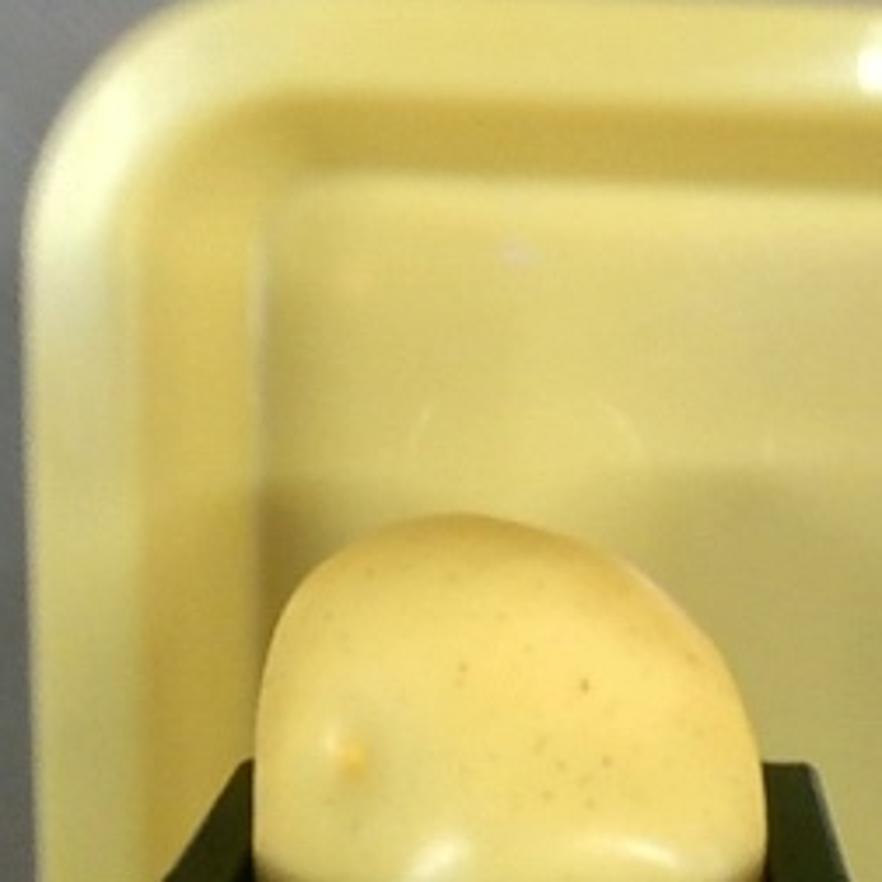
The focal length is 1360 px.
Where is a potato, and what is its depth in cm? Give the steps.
Pixel: (498, 747)
Edge pixels: (253, 859), (764, 859)
Size in pixels = 764 − 253 = 511 px
Real size ≈ 5.2 cm
Depth = focal length × real size / size in pixels = 1360 × 5.2 / 511 = 13.8 cm
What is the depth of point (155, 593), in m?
0.20
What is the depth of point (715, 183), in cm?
20.5
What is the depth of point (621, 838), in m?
0.14
